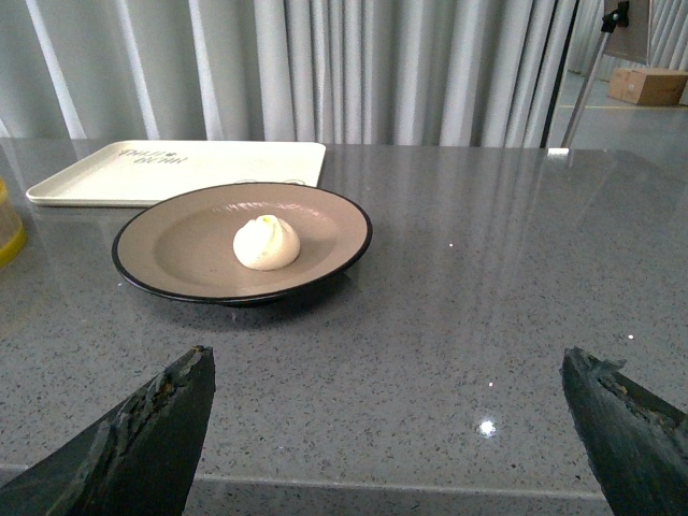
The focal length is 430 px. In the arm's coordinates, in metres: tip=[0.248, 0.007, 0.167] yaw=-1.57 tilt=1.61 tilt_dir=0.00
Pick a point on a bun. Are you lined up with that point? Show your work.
Bun: pixel (267, 242)
Spot straight below the gripper: below the picture
Gap right in the picture ≈ -0.075 m
Gap up in the picture ≈ 0.246 m
Picture right, in the arm's axes = (cos(yaw), sin(yaw)) = (cos(-1.57), sin(-1.57)) = (0.001, -1.000)
Picture up, in the arm's axes = (-sin(yaw), cos(yaw)) = (1.000, 0.001)
Move = gap right × picture right + gap up × picture up = -0.075 × (0.001, -1.000) + 0.246 × (1.000, 0.001) = (0.246, 0.075) m
Target = tip + move = (0.248, 0.007) + (0.246, 0.075) = (0.494, 0.082) m
Distance to move = √(0.246² + 0.075²) = 0.257 m
Lined up (within 0.02 m)? 0.257 ≥ 0.02, so no
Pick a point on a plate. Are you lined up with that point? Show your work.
Plate: pixel (184, 247)
Spot straight below the gripper: below the picture
Gap right in the picture ≈ -0.158 m
Gap up in the picture ≈ 0.277 m
Picture right, in the arm's axes = (cos(yaw), sin(yaw)) = (cos(-1.57), sin(-1.57)) = (0.001, -1.000)
Picture up, in the arm's axes = (-sin(yaw), cos(yaw)) = (1.000, 0.001)
Move = gap right × picture right + gap up × picture up = -0.158 × (0.001, -1.000) + 0.277 × (1.000, 0.001) = (0.277, 0.158) m
Target = tip + move = (0.248, 0.007) + (0.277, 0.158) = (0.525, 0.165) m
Distance to move = √(0.277² + 0.158²) = 0.319 m
Lined up (within 0.02 m)? 0.319 ≥ 0.02, so no
